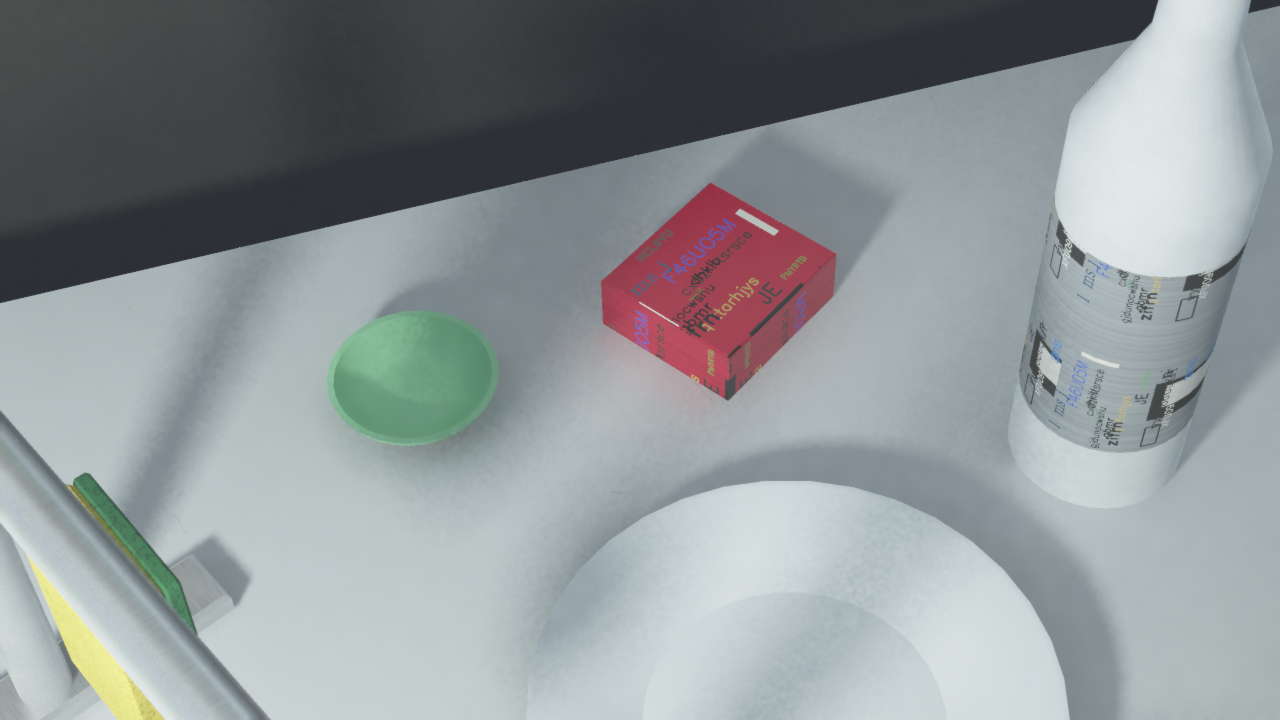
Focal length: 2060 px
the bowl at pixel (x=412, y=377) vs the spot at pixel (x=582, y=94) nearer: the bowl at pixel (x=412, y=377)
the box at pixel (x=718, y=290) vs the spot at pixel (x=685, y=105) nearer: the box at pixel (x=718, y=290)
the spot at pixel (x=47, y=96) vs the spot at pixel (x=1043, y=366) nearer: the spot at pixel (x=1043, y=366)
